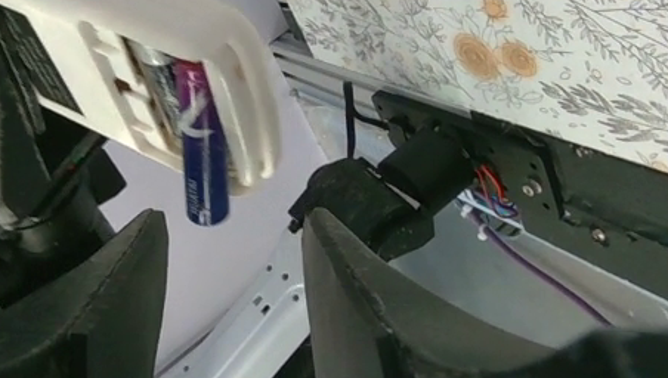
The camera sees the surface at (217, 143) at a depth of 0.132 meters.
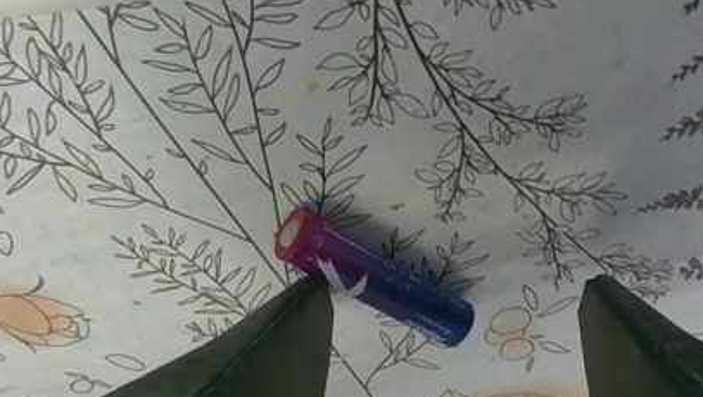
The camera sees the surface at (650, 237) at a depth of 0.145 meters.
